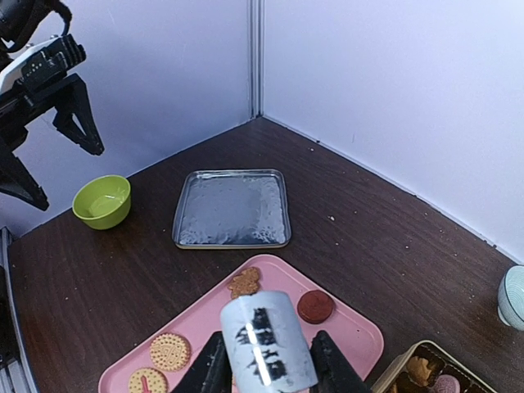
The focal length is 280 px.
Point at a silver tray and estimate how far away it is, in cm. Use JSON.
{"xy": [230, 209], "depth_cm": 47.3}
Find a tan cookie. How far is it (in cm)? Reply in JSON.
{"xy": [169, 351], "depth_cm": 27.9}
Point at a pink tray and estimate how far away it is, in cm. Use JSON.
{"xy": [357, 336], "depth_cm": 30.6}
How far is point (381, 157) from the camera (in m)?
0.567
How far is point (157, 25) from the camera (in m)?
0.469
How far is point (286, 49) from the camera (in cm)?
61.1
